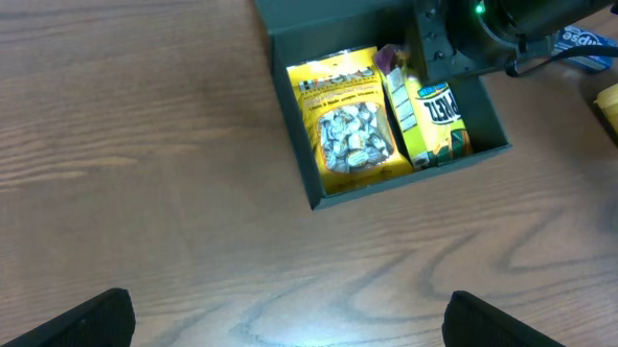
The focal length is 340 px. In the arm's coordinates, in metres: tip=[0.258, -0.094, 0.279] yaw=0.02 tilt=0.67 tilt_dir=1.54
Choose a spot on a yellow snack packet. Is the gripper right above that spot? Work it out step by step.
Yellow snack packet: at (336, 82)
Going straight down, the gripper lands at: (273, 274)
Error right in the picture ≈ 0.069 m
Error up in the picture ≈ 0.220 m
Picture right, in the arm's axes = (cos(yaw), sin(yaw)) = (cos(0.02), sin(0.02)) = (1.000, 0.020)
Picture up, in the arm's axes = (-sin(yaw), cos(yaw)) = (-0.020, 1.000)
Move = error right * picture right + error up * picture up = 0.069 * (1.000, 0.020) + 0.220 * (-0.020, 1.000) = (0.065, 0.221) m
New position = tip + move = (0.258, -0.094) + (0.065, 0.221) = (0.323, 0.127) m
Distance to move = sqrt(0.065^2 + 0.221^2) = 0.230 m
Lined up (within 0.02 m)? 0.230 >= 0.02, so no
